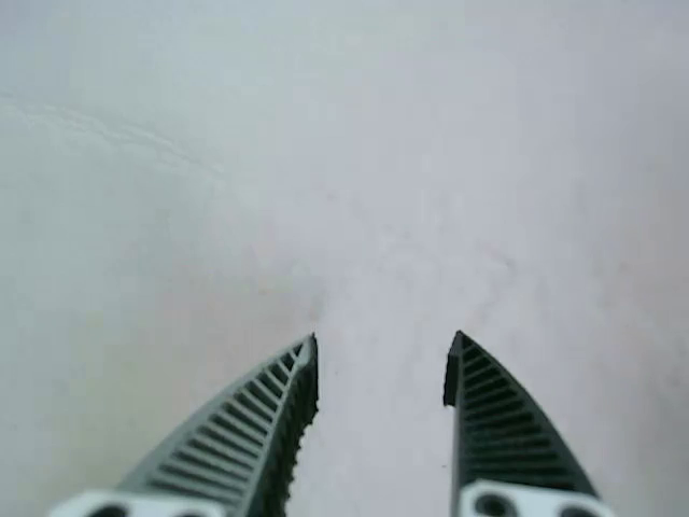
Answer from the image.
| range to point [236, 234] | 21.5cm |
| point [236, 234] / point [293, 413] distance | 12.7cm |
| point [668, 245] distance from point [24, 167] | 28.7cm |
